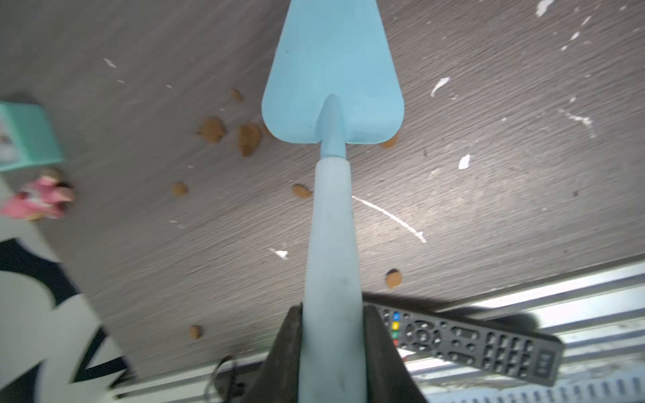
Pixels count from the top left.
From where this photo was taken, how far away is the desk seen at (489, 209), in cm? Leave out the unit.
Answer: 18.6
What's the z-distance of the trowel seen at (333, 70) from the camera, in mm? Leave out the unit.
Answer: 115
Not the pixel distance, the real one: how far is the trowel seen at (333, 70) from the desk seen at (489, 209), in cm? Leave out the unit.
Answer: 16.5
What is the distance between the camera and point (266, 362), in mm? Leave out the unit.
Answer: 65
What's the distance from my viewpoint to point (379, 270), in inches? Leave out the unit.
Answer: 8.6
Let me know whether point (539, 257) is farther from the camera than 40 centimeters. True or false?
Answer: False.
